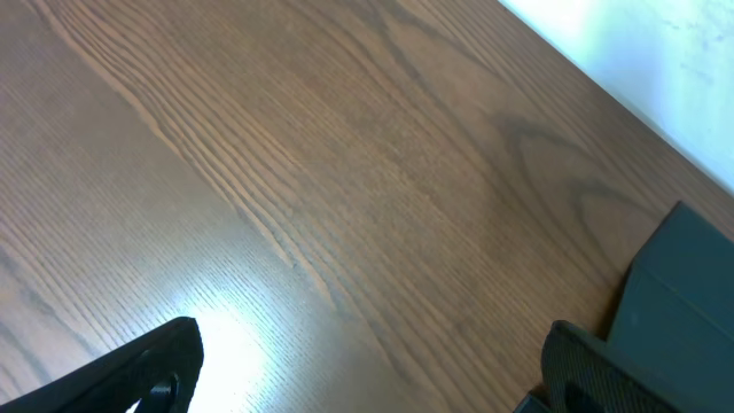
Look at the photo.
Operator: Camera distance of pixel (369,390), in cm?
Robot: 34.8cm
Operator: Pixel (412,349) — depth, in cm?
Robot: 35.3cm
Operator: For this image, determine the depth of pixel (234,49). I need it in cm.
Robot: 39.5cm
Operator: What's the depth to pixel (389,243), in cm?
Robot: 36.6cm
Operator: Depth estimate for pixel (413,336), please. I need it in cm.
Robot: 35.4cm
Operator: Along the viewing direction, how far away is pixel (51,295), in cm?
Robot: 36.2cm
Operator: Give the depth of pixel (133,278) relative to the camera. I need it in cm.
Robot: 36.4cm
